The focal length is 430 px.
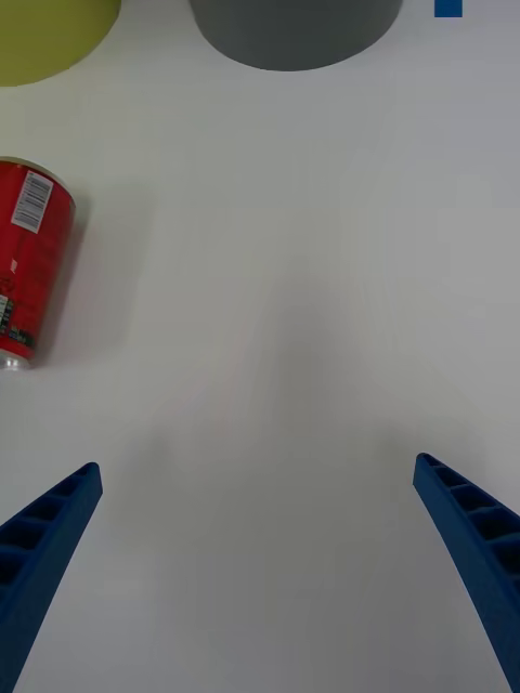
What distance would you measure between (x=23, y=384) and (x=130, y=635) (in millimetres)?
138

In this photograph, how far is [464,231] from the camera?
241 mm

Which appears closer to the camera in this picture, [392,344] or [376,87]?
[392,344]

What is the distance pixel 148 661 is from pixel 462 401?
0.621 ft

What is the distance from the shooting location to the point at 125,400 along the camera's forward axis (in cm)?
22.6

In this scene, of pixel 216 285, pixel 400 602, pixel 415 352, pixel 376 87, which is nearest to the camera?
pixel 400 602

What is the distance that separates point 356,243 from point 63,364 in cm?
18.0

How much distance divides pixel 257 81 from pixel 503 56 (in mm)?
164

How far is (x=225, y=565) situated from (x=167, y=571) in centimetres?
2.8

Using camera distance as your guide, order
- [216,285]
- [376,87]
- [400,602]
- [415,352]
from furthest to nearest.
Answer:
[376,87], [216,285], [415,352], [400,602]

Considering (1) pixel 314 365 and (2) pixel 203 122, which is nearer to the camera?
(1) pixel 314 365

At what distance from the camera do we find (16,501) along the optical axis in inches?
8.39

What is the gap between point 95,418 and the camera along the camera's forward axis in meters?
0.224

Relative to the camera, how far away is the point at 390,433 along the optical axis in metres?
0.209

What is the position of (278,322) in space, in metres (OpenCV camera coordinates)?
(0.011, -0.014, 0.233)

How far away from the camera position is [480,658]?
17.7cm

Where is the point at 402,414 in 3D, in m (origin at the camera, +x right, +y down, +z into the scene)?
(0.072, 0.033, 0.212)

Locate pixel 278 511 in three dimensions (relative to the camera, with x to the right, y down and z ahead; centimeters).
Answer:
(1.0, 7.8, 20.2)

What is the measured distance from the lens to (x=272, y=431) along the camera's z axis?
0.703 ft

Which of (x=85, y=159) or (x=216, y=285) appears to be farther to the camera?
(x=85, y=159)

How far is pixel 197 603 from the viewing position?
7.57 inches

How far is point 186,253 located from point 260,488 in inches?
5.48

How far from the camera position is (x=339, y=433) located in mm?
211
